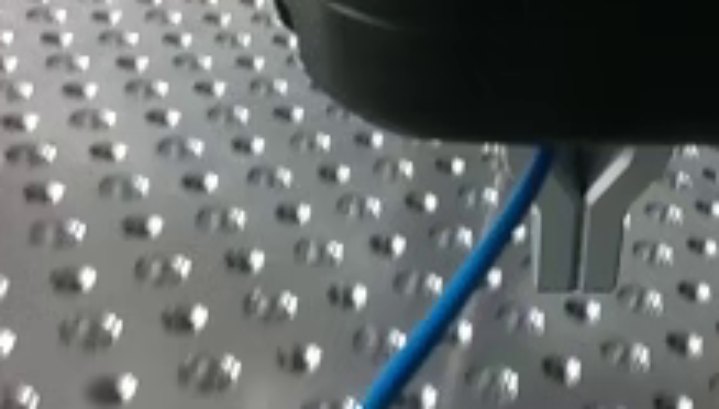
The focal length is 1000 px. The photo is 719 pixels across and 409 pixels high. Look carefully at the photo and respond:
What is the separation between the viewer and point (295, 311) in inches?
6.81

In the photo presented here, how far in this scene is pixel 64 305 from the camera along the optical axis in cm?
16.7

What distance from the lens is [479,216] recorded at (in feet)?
0.69

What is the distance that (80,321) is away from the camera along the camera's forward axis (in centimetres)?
16.4

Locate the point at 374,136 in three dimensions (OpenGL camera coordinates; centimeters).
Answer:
(0.3, 1.6, -23.5)

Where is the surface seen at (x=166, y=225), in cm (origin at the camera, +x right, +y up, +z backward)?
(-3.5, -0.4, -19.1)

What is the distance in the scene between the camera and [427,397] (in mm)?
158

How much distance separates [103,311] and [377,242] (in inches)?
2.13

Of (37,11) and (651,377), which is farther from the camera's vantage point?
(37,11)

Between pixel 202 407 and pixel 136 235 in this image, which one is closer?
pixel 202 407

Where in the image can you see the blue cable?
[404, 364]

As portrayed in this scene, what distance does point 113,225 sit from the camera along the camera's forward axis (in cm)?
18.8

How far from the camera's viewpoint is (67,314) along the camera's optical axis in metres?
0.17

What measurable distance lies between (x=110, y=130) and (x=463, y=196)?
0.246 ft

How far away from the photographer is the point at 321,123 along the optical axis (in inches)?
9.29

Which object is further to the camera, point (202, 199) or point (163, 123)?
point (163, 123)

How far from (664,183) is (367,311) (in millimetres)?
98

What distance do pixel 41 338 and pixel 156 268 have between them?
2.5 centimetres
